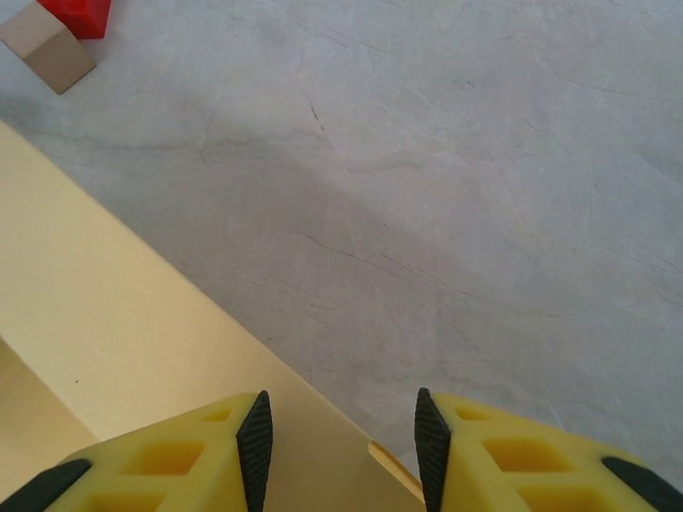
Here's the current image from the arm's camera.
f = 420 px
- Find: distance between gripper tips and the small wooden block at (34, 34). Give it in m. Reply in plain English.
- From the fingertips, the distance to the small wooden block at (34, 34) comes to 0.267 m.
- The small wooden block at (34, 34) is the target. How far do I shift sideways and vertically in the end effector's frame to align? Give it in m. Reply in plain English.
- To line the gripper up with the small wooden block at (34, 34) in its own frame, it should move 0.168 m to the left and 0.081 m up.
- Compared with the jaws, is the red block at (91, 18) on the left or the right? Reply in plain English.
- In the photo, the red block at (91, 18) is found to the left of the gripper.
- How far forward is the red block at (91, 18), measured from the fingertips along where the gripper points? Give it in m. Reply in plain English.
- Moving straight along its axis, the tool tip reaches the level of the red block at (91, 18) after 0.221 m.
